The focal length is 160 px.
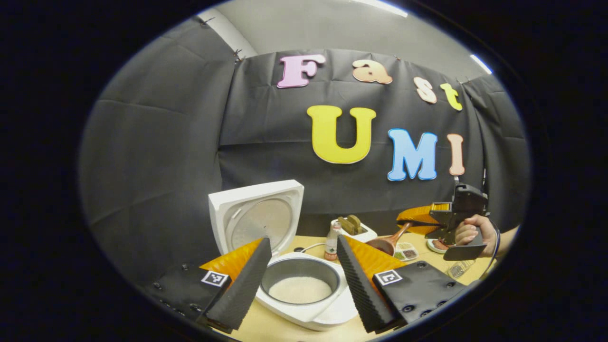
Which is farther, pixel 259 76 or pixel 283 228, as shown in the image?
pixel 259 76

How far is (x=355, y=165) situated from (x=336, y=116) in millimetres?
303

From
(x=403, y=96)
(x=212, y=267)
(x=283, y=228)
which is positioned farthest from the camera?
(x=403, y=96)

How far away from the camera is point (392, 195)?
0.750 metres

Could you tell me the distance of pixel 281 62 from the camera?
0.704 meters

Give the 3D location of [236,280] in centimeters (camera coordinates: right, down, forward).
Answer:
(-4.3, 7.6, 6.7)

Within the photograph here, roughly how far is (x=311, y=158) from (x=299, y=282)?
63.4cm

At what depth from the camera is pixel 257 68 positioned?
0.723 meters

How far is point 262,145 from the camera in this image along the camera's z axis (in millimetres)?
779

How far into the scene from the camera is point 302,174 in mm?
785

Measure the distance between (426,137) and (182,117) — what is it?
129.8 cm

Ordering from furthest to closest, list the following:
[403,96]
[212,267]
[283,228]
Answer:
[403,96]
[283,228]
[212,267]

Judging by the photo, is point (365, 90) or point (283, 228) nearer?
point (283, 228)

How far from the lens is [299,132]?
75.1 cm

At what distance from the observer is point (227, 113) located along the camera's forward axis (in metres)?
0.754

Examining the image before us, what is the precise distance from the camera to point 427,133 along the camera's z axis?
65.6 centimetres

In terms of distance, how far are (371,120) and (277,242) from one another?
2.539ft

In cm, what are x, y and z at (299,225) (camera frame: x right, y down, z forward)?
(-2.6, 33.7, 83.6)

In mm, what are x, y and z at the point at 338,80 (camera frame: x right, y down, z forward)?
(198, -613, 687)

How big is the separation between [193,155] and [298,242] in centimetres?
75.6

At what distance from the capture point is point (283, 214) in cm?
39.5
